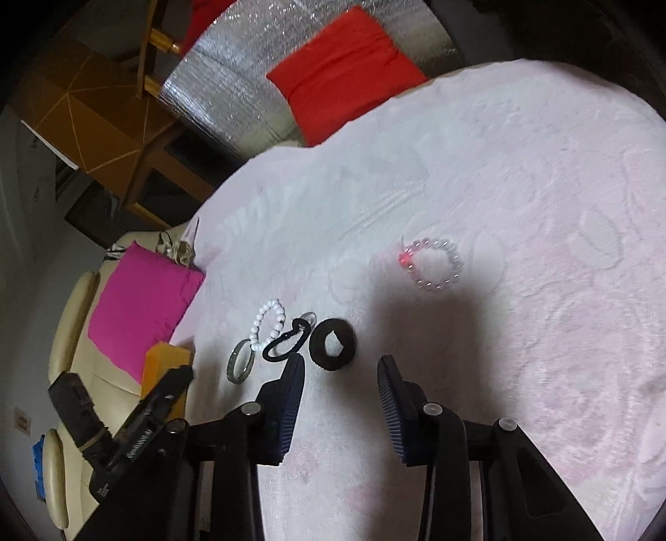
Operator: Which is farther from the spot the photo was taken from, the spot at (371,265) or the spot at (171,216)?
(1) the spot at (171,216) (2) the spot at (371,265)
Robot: (1)
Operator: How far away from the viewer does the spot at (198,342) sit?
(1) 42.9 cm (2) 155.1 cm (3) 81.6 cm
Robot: (1)
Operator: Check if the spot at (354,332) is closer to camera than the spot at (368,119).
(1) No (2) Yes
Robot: (2)
